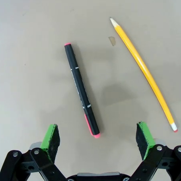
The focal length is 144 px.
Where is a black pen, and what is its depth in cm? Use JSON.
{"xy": [81, 90], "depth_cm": 18.4}
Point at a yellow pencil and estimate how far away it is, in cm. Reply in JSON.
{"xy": [143, 67], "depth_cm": 17.2}
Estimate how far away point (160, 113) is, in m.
0.185
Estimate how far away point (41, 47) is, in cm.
18.9
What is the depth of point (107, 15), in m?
0.170
